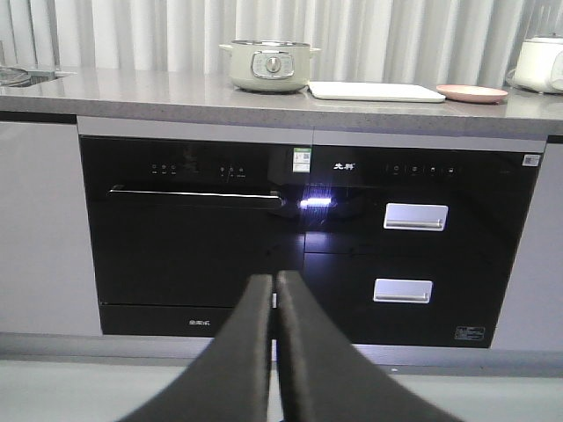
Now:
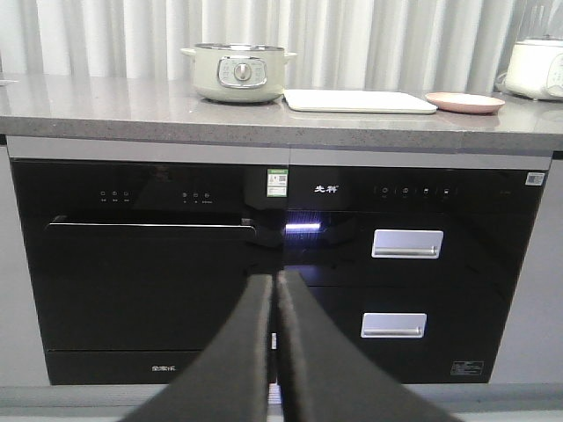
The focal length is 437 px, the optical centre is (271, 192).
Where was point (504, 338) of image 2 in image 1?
[504, 306]
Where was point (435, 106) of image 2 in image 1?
[443, 96]
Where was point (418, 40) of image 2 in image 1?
[433, 38]
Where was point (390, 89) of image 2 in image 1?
[405, 82]
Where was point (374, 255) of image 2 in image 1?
[385, 226]
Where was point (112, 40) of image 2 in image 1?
[155, 38]
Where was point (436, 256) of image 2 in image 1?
[442, 228]
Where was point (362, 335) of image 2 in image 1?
[375, 299]
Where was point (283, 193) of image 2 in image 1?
[307, 169]
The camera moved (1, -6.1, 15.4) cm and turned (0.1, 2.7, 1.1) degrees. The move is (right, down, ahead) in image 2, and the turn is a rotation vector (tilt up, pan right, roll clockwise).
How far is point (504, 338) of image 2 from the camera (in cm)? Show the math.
Same point in image 1: (504, 306)
Lens distortion: small
Without the rotation = (504, 306) rotated by (-0.1, -2.7, -1.1) degrees = (480, 300)
Disparity in y = 300 - 338 = -38 px
Pixels from centre = 300 - 192 = 108 px
Depth = (focal length * move down - pixels from centre * move ahead) / disparity = (437 * (-6.1) - 108 * 15.4) / (-38) = (-2665.7 - 1663.2) / (-38) = -4328.9 / (-38) = 113.9 cm
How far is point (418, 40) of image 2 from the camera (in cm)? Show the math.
Same point in image 1: (433, 38)
Lens distortion: small
Without the rotation = (433, 38) rotated by (-0.1, -2.7, -1.1) degrees = (407, 38)
Disparity in x = 407 - 418 = -11 px
Pixels from centre = 407 - 271 = 136 px
Depth = (focal length * move right - pixels from centre * move ahead) / disparity = (437 * 1 - 136 * 15.4) / (-11) = (437 - 2094.4) / (-11) = -1657.4 / (-11) = 150.7 cm
